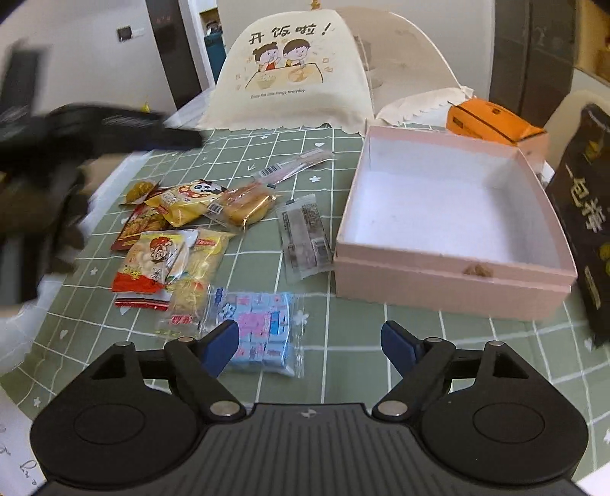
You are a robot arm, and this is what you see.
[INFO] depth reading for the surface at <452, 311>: 8.1 inches
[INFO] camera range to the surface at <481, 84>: 54.2 inches
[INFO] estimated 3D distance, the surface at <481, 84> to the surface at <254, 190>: 77.0 inches
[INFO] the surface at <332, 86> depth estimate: 16.5 inches
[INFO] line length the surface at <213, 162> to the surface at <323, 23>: 13.6 inches
